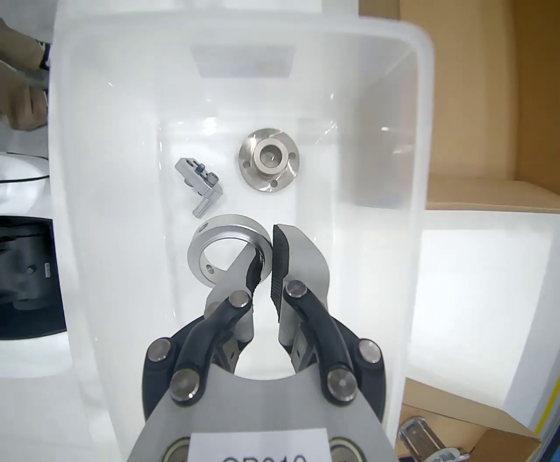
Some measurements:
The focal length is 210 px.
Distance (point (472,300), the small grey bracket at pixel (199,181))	13.2 inches
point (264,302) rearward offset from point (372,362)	6.0 inches
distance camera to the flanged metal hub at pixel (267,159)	7.3 inches
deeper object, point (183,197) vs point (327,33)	point (183,197)
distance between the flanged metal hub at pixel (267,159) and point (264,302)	5.5 inches
